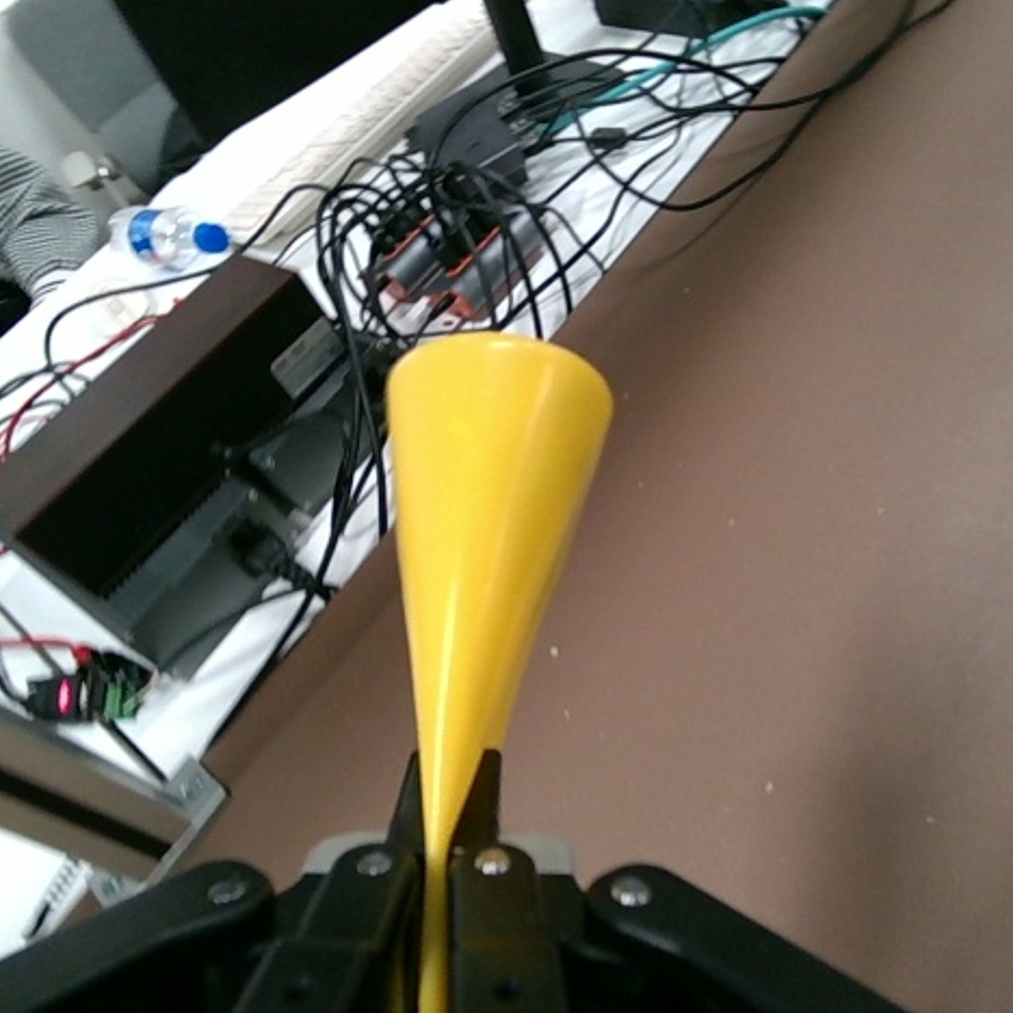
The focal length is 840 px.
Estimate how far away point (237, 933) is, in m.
0.104
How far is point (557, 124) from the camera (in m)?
0.764
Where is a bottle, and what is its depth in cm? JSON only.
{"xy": [165, 239], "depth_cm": 87.0}
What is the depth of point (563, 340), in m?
0.588
